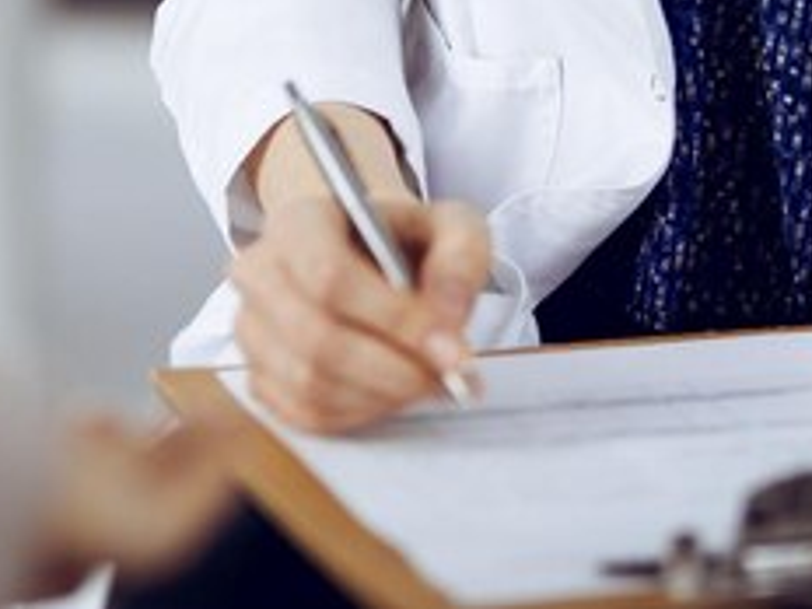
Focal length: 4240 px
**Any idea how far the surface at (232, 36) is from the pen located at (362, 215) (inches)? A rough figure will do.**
about 9 in

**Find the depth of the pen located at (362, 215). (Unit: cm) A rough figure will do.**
about 151 cm

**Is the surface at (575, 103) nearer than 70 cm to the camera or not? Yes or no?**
no

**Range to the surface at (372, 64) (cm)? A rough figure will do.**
about 172 cm

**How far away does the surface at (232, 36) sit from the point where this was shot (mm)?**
about 1731 mm

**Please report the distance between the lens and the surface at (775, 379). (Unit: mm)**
about 1466 mm

